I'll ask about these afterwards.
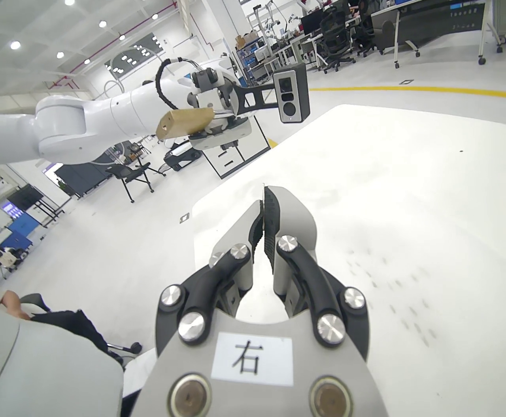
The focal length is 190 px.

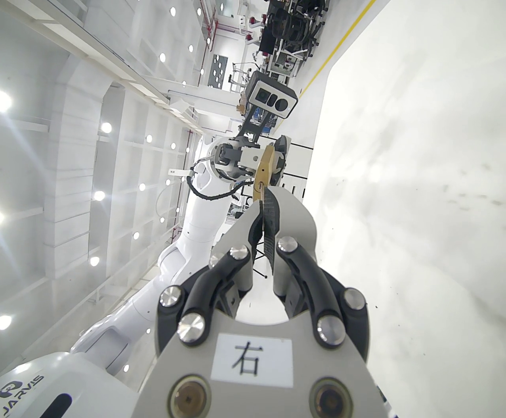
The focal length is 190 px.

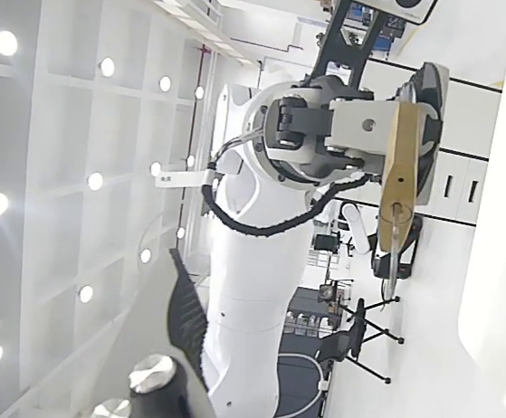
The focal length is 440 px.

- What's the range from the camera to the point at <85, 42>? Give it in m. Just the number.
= 4.69
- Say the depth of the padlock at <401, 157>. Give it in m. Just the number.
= 0.14
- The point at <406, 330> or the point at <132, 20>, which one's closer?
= point at <406, 330>
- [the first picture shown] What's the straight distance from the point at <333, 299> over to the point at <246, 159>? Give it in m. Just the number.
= 2.25
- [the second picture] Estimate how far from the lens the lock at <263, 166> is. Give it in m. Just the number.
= 0.16
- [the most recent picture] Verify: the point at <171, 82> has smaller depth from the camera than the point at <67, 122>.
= No.
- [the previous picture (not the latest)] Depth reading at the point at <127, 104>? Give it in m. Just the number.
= 3.65
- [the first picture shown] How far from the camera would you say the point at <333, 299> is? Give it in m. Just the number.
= 0.07
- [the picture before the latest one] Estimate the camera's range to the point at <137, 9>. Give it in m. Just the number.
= 3.04
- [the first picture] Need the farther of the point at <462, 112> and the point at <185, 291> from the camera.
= point at <462, 112>
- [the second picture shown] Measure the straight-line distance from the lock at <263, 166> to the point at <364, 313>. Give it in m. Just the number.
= 0.12
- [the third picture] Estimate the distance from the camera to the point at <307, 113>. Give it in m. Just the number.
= 0.20
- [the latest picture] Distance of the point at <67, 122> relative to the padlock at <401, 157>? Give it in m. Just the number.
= 4.93
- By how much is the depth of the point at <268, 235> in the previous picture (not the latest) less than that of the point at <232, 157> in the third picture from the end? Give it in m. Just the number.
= 2.04
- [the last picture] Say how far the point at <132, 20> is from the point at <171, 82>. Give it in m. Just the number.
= 1.02
